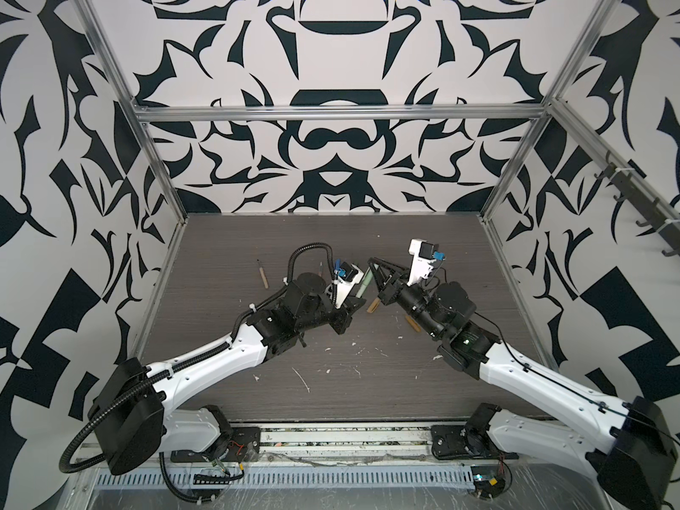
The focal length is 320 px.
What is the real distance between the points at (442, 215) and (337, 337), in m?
0.692
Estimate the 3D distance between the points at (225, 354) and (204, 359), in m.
0.033
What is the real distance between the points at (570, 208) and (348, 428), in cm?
82.5
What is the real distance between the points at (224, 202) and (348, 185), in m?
0.485
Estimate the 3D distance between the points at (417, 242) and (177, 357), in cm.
46.4
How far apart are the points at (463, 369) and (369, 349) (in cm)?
35.8
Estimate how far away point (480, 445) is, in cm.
64.9
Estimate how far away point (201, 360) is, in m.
0.469
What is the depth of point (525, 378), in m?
0.499
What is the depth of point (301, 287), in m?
0.576
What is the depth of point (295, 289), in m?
0.571
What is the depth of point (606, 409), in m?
0.436
